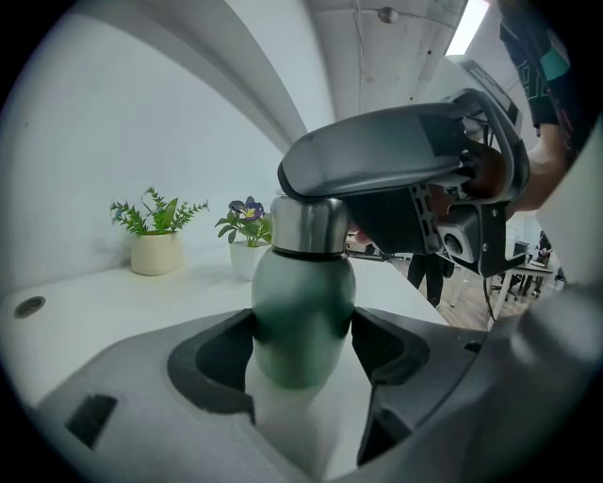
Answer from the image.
camera distance the spot at pixel (229, 301) minus the spot at pixel (350, 311) = 10.8 cm.
the spot at pixel (224, 303)/the spot at pixel (271, 109) farther from lens = The spot at pixel (271, 109).
nearest pick (the spot at pixel (346, 306), the spot at pixel (243, 178)) = The spot at pixel (346, 306).
